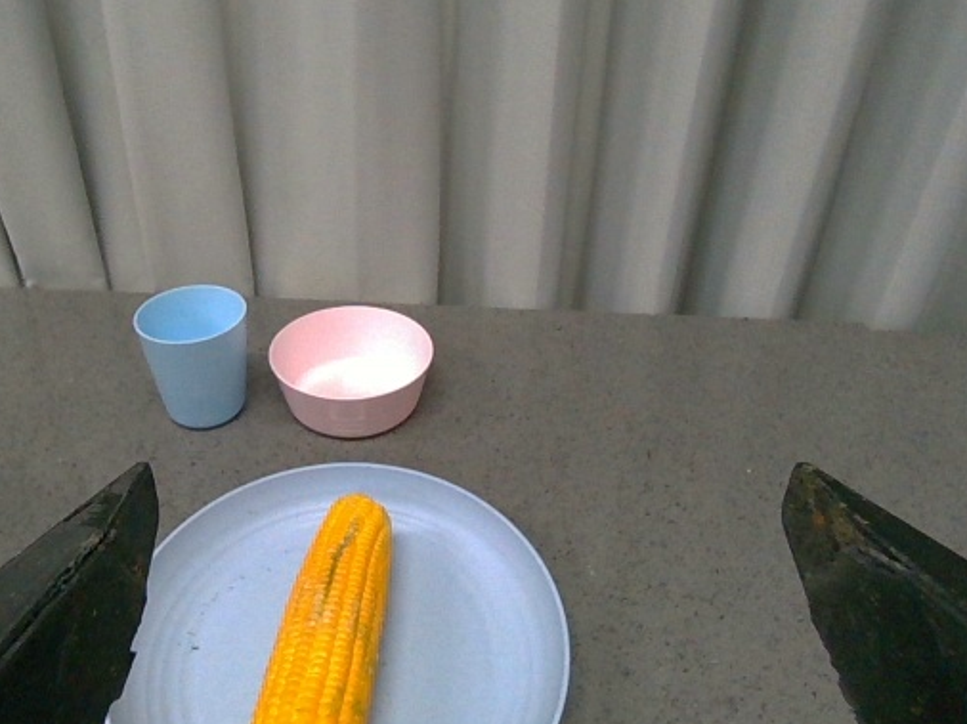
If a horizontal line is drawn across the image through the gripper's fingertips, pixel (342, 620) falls below it.
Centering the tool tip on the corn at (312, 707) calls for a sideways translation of 1.6 inches left.
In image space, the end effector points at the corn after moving down.
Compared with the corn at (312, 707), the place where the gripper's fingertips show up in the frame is higher.
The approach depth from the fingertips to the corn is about 4.4 inches.
